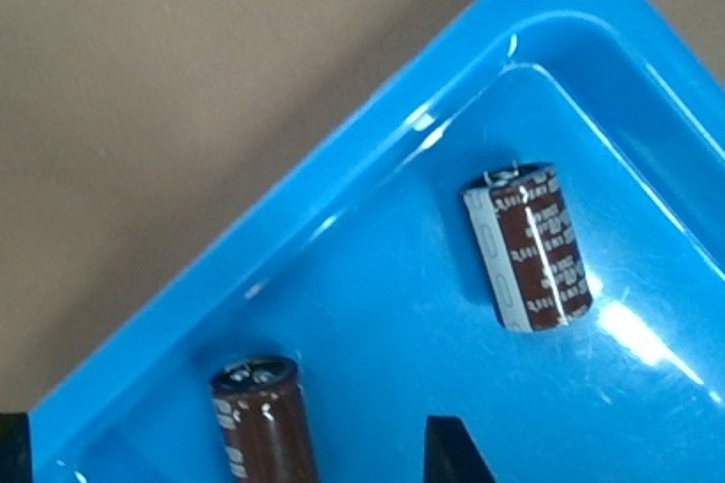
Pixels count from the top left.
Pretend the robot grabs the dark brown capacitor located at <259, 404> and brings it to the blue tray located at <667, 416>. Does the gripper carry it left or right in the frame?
Right

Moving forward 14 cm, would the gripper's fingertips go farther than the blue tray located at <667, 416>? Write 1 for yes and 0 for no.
1

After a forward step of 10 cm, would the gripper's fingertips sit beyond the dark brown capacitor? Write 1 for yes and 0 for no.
1

